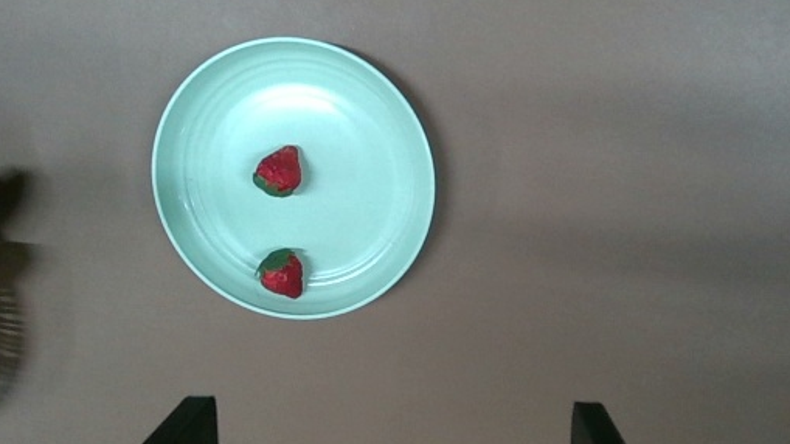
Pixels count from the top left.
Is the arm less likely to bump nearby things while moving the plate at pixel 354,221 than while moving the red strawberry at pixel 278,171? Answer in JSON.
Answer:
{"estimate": "no"}
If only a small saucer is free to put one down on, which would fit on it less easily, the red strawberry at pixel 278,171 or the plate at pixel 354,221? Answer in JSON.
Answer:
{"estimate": "the plate"}
